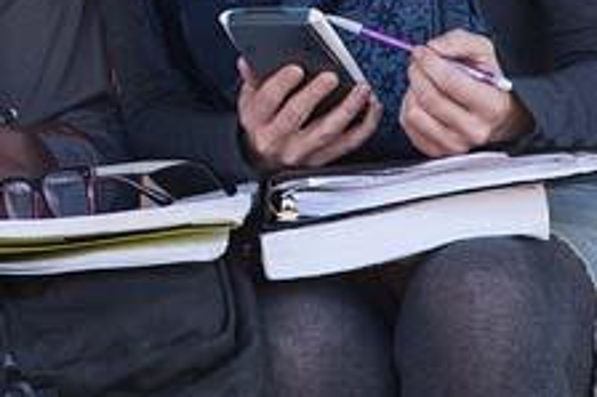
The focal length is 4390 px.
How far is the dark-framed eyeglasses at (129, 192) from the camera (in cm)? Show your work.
Endpoints: (2, 198), (217, 178)
Real size ≈ 22.5 cm
Size in pixels = √((217 − 2)² + (198 − 178)²) = 216 px
Depth = focal length × real size / size in pixels = 4390 × 22.5 / 216 = 457.3 cm
